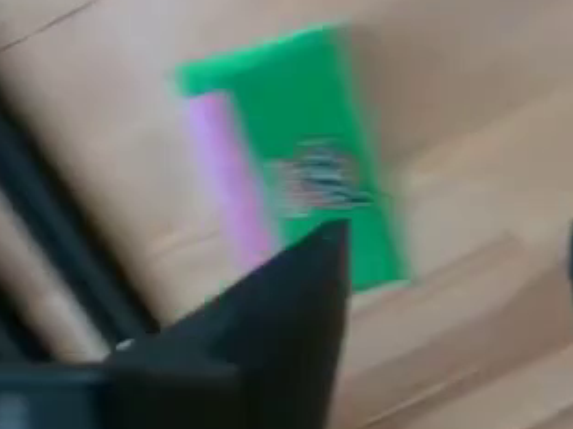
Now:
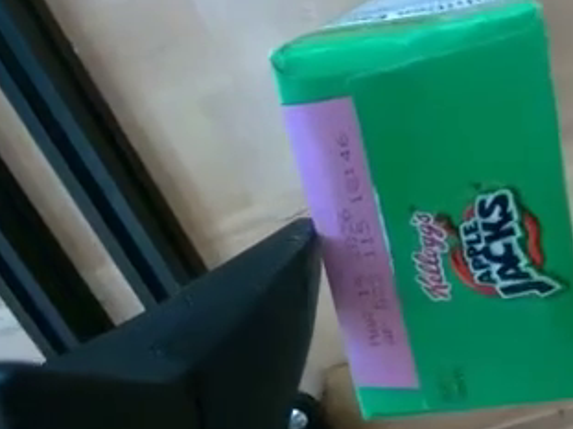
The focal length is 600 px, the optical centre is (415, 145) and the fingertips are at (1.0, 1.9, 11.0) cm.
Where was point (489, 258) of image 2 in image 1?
[321, 183]
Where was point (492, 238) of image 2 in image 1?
[321, 170]
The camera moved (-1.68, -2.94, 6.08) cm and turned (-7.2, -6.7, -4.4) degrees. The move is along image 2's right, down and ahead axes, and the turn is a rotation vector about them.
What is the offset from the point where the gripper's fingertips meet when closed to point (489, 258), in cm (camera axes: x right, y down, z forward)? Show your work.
Same point in image 1: (321, 183)
Lens distortion: small
Corrected for the turn = (321, 183) rotated by (7.2, 6.7, 4.4) degrees = (392, 103)
Disparity in y = 103 - 258 = -155 px
Pixels from centre = 103 - 145 = -42 px
Depth = (focal length * move down - pixels from centre * move ahead) / disparity = (600 * (-2.94) - (-42) * 6.08) / (-155) = (-1764 - (-255.36)) / (-155) = -1508.64 / (-155) = 9.7 cm
Right of the camera = (x - centre x) * depth / focal length = (489 - 415) * 9.7 / 600 = 1.2 cm
Down from the camera = (y - centre y) * depth / focal length = (258 - 145) * 9.7 / 600 = 1.8 cm
From the fingertips = (right, down, depth) - fingertips = (1.2, 1.8, 9.7) - (1.0, 1.9, 11.0) = (0.2, -0.1, -1.3) cm
Between the fingers? yes
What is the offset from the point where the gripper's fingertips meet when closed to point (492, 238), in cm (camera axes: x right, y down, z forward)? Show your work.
Same point in image 1: (321, 170)
Lens distortion: small
Corrected for the turn = (321, 170) rotated by (7.2, 6.7, 4.4) degrees = (393, 90)
Disparity in y = 90 - 238 = -148 px
Pixels from centre = 90 - 145 = -55 px
Depth = (focal length * move down - pixels from centre * move ahead) / disparity = (600 * (-2.94) - (-55) * 6.08) / (-148) = (-1764 - (-334.4)) / (-148) = -1429.6 / (-148) = 9.7 cm
Right of the camera = (x - centre x) * depth / focal length = (492 - 415) * 9.7 / 600 = 1.2 cm
Down from the camera = (y - centre y) * depth / focal length = (238 - 145) * 9.7 / 600 = 1.5 cm
From the fingertips = (right, down, depth) - fingertips = (1.2, 1.5, 9.7) - (1.0, 1.9, 11.0) = (0.2, -0.4, -1.3) cm
Between the fingers? yes
